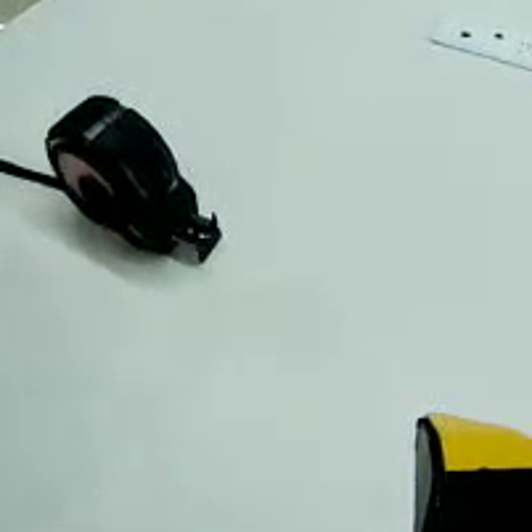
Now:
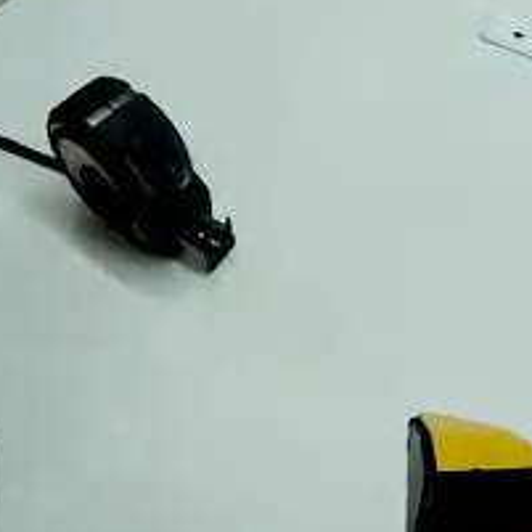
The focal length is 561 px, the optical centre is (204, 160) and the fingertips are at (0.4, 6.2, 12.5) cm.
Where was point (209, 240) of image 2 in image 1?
[198, 235]
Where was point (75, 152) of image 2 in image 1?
[74, 164]
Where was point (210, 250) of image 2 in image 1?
[199, 243]
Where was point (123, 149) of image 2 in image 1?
[118, 157]
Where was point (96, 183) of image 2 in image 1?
[95, 192]
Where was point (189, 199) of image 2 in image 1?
[178, 200]
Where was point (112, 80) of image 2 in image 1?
[104, 98]
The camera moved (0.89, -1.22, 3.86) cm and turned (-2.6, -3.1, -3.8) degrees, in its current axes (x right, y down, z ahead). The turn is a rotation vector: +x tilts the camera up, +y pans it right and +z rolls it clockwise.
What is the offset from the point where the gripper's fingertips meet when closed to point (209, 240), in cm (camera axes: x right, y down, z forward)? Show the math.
In image 1: (198, 235)
Lens distortion: small
With the camera's turn undone = (198, 235) rotated by (2.6, 3.1, 3.8) degrees = (224, 210)
Shift in y = 210 - 240 = -30 px
Pixels from centre = 210 - 160 = 50 px
Depth = (focal length × move down - pixels from centre × move ahead) / shift = (561 × (-1.22) - 50 × 3.86) / (-30) = (-684.42 - 193) / (-30) = -877.42 / (-30) = 29.2 cm
Right of the camera = (x - centre x) × depth / focal length = (209 - 204) × 29.2 / 561 = 0.3 cm
Down from the camera = (y - centre y) × depth / focal length = (240 - 160) × 29.2 / 561 = 4.2 cm
Offset = (right, down, depth) - fingertips = (0.3, 4.2, 29.2) - (0.4, 6.2, 12.5) = (-0.1, -2.0, 16.7) cm
Would the fingertips close on that exact spot? no
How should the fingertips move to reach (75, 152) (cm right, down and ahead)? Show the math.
In image 1: (74, 164)
Lens distortion: small
With the camera's turn undone = (74, 164) rotated by (2.6, 3.1, 3.8) degrees = (106, 131)
Shift in x = 106 - 75 = 31 px
Pixels from centre = 106 - 204 = -98 px
Depth = (focal length × move right - pixels from centre × move ahead) / shift = (561 × 0.89 - (-98) × 3.86) / 31 = (499.29 - (-378.28)) / 31 = 877.57 / 31 = 28.3 cm
Right of the camera = (x - centre x) × depth / focal length = (75 - 204) × 28.3 / 561 = -6.5 cm
Down from the camera = (y - centre y) × depth / focal length = (152 - 160) × 28.3 / 561 = -0.4 cm
Offset = (right, down, depth) - fingertips = (-6.5, -0.4, 28.3) - (0.4, 6.2, 12.5) = (-6.9, -6.6, 15.8) cm
Would the fingertips close on that exact spot? no
